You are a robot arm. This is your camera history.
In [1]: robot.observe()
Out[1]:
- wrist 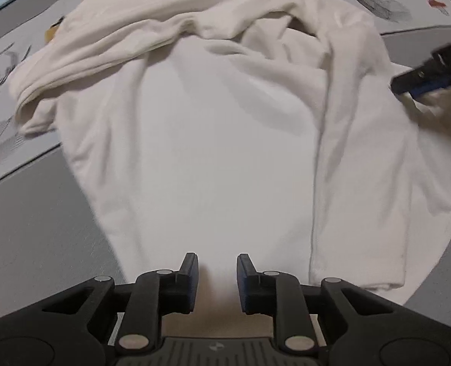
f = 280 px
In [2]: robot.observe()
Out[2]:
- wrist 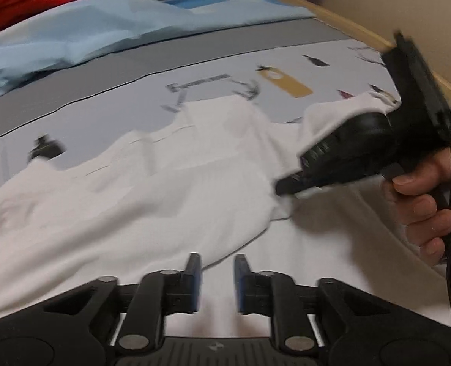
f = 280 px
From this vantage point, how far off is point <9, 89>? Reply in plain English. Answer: Point <9, 89> sits 0.451 meters from the camera.
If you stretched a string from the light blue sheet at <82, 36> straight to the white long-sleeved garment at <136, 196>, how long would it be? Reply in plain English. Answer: Going straight from the light blue sheet at <82, 36> to the white long-sleeved garment at <136, 196> covers 0.463 meters.
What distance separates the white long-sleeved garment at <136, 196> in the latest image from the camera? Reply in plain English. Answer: The distance between the lens and the white long-sleeved garment at <136, 196> in the latest image is 0.315 meters.
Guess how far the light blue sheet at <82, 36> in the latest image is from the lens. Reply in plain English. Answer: By my estimate, the light blue sheet at <82, 36> in the latest image is 0.522 meters from the camera.
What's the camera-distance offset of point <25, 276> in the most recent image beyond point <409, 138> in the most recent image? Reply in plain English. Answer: Relative to the camera, point <25, 276> in the most recent image is deeper than point <409, 138> in the most recent image by 0.049 meters.
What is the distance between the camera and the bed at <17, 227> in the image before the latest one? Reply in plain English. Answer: The estimated depth of the bed at <17, 227> in the image before the latest one from the camera is 0.218 meters.
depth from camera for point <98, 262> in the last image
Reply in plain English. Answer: Relative to the camera, point <98, 262> in the last image sits at a depth of 0.258 meters.
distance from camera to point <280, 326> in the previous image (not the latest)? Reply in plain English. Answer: Relative to the camera, point <280, 326> in the previous image (not the latest) sits at a depth of 0.067 meters.
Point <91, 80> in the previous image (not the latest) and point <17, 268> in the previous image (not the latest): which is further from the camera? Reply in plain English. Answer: Comparing how far point <91, 80> in the previous image (not the latest) and point <17, 268> in the previous image (not the latest) are from the camera, the farther is point <91, 80> in the previous image (not the latest).
